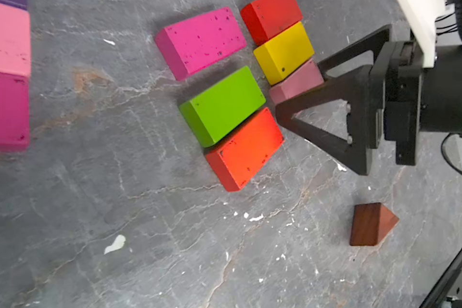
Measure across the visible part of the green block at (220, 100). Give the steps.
Real size ≈ 2.9 cm
Opposite edges: (212, 86), (236, 126)
Size in pixels = sqrt((236 - 212)^2 + (126 - 86)^2) = 47 px
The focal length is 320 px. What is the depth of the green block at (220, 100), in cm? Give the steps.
Distance = focal length * real size / size in pixels = 320 * 2.9 / 47 = 19.7 cm
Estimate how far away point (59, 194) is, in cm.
15.4
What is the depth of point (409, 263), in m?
0.404
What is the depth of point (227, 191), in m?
0.223
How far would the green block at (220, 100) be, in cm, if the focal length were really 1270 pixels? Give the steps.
Distance = focal length * real size / size in pixels = 1270 * 2.9 / 47 = 78.4 cm
